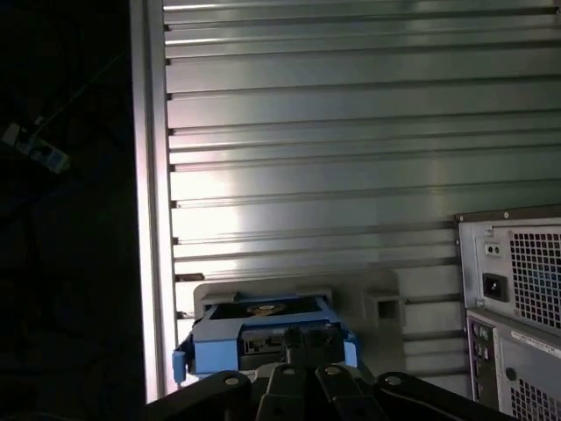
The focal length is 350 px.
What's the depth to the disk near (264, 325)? 24.5 cm
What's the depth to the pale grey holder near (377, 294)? 35.3 cm
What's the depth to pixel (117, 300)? 118.1 cm
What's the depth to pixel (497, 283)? 33.0 cm
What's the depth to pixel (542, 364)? 26.4 cm
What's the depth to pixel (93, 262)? 118.4 cm
